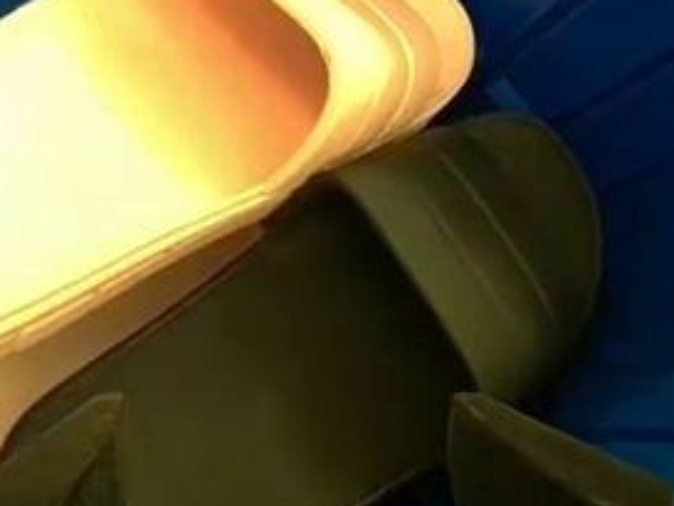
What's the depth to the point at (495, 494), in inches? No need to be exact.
4 in
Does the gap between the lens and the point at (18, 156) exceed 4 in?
Yes
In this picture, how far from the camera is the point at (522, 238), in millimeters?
270 mm
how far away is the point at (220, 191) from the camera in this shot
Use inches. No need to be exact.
9 in
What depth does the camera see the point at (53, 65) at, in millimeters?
223 mm
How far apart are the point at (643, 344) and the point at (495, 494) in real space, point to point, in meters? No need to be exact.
0.20 m
